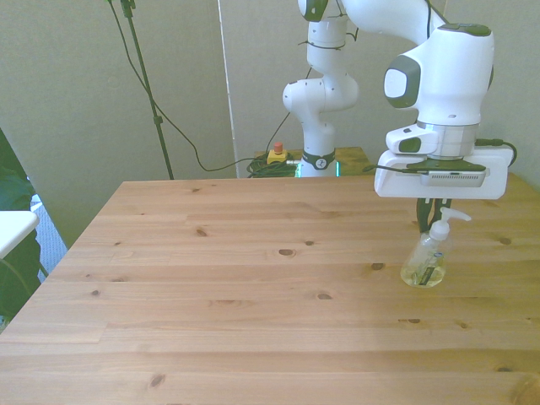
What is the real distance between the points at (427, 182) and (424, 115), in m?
0.109
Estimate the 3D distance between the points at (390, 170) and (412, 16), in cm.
32.3
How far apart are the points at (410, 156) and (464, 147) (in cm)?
7.4
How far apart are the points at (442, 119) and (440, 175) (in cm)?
9.5
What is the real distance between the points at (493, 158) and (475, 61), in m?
0.154
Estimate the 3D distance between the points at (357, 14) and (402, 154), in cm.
33.0
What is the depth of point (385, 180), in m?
0.552
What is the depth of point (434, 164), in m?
0.530
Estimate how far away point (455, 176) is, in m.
0.532
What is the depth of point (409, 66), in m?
0.514
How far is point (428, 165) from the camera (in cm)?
53.5
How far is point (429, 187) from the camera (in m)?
0.546
